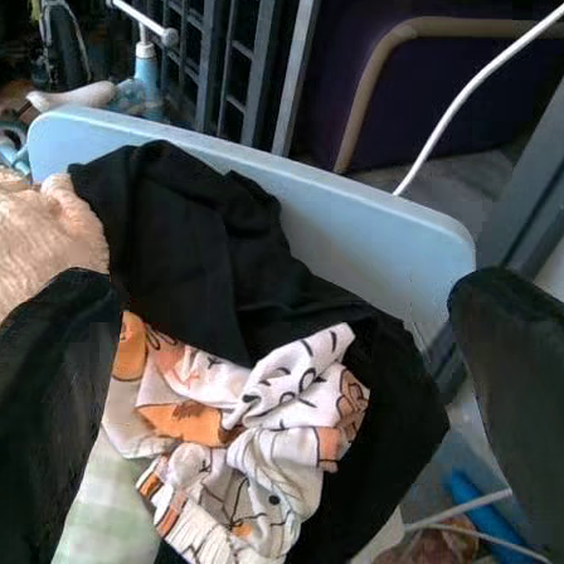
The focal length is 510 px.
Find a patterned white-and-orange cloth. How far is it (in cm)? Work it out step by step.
Pixel: (243, 441)
Edge pixels: (109, 435), (348, 447)
Size in the image = sqrt((348 - 109)^2 + (447 - 435)^2) = 239 px
True size: about 11.7 cm
Distance from the camera = focal length * true size / size in the image = 510 * 11.7 / 239 = 25.0 cm
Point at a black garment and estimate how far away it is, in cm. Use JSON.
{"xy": [207, 268], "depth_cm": 29.3}
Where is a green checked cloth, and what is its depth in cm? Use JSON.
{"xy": [108, 529], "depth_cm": 23.1}
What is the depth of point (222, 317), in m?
0.271
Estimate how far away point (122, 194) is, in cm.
32.8
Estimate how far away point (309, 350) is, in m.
0.245
